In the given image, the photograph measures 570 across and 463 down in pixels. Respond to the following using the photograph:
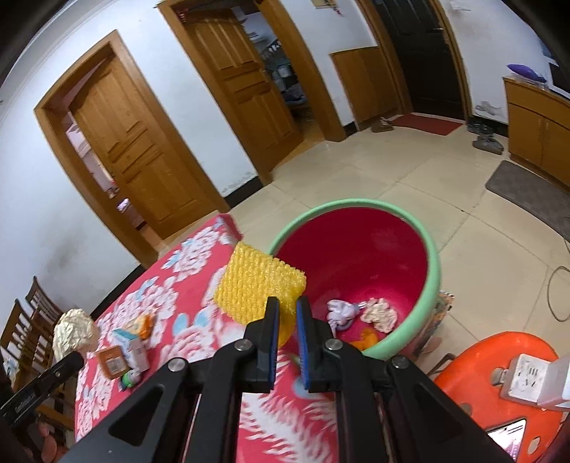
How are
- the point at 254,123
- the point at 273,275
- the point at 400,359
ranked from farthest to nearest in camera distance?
the point at 254,123
the point at 273,275
the point at 400,359

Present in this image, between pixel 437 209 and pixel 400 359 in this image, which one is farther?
pixel 437 209

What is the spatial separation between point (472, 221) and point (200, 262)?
107.3 centimetres

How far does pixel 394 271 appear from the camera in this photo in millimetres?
368

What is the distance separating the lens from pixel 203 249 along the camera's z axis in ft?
1.25

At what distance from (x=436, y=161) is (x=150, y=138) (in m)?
2.21

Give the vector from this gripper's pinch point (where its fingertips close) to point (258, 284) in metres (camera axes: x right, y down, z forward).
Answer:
(-0.019, -0.013, 0.012)

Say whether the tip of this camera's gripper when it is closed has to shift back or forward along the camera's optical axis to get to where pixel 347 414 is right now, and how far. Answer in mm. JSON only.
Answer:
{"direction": "back", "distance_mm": 85}

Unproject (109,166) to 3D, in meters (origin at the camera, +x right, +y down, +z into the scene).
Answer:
(-1.722, -0.793, 1.503)

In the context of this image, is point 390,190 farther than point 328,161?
No

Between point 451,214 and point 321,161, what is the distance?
4.018 feet

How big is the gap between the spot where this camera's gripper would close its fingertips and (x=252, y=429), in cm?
12.1

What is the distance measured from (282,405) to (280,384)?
1.9 cm

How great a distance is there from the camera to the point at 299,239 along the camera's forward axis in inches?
13.79

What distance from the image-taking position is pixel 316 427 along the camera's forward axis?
12.1cm

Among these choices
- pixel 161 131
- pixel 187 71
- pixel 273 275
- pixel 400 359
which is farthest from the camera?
pixel 161 131

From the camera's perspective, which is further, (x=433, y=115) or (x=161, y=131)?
(x=433, y=115)

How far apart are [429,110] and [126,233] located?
3.31 metres

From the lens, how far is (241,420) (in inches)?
5.69

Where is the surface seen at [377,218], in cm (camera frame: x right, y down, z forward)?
(13.2, -4.2, 29.8)

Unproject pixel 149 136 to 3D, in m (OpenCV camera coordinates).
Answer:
(-1.172, -0.957, 1.427)

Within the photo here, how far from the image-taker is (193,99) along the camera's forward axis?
1.26 metres

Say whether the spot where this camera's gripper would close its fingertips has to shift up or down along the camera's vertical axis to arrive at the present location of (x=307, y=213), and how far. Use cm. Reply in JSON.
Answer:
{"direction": "up", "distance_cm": 9.0}

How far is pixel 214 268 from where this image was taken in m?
0.32

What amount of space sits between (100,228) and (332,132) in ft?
7.69

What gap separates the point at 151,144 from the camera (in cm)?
147.9

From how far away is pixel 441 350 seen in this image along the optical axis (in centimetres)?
49.1
